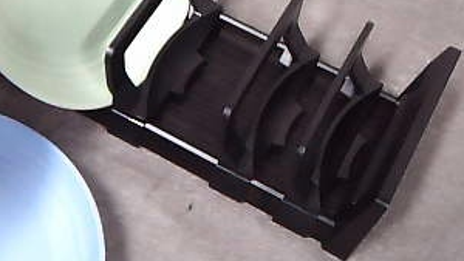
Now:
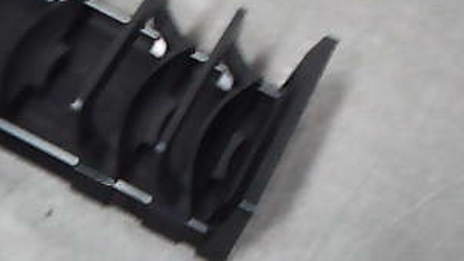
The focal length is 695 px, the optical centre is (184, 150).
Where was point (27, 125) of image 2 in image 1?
[169, 128]
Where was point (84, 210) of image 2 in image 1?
[221, 205]
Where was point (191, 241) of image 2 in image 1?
[318, 235]
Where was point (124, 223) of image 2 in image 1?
[258, 217]
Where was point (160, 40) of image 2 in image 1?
[286, 51]
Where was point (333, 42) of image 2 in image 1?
[456, 54]
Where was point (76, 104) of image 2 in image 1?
[226, 112]
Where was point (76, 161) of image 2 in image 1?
[216, 161]
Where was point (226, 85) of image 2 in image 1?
[348, 93]
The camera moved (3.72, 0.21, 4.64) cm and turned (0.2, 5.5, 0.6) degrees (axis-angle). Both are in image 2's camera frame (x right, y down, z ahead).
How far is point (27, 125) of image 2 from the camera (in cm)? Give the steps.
Same point in image 1: (169, 128)
Lens distortion: small
Without the rotation = (169, 128) rotated by (-0.2, -5.5, -0.6) degrees = (102, 131)
Shift in x = 102 − 27 = 75 px
Pixels from centre = 102 − 184 = -82 px
Depth = (focal length × move right − pixels from centre × move ahead) ÷ shift = (695 × 3.72 − (-82) × 4.64) ÷ 75 = (2585.4 − (-380.48)) ÷ 75 = 2965.88 ÷ 75 = 39.5 cm
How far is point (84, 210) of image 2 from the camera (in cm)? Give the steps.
Same point in image 1: (221, 205)
Lens distortion: small
Without the rotation = (221, 205) rotated by (-0.2, -5.5, -0.6) degrees = (155, 207)
Shift in x = 155 − 84 = 71 px
Pixels from centre = 155 − 184 = -29 px
Depth = (focal length × move right − pixels from centre × move ahead) ÷ shift = (695 × 3.72 − (-29) × 4.64) ÷ 71 = (2585.4 − (-134.56)) ÷ 71 = 2719.96 ÷ 71 = 38.3 cm
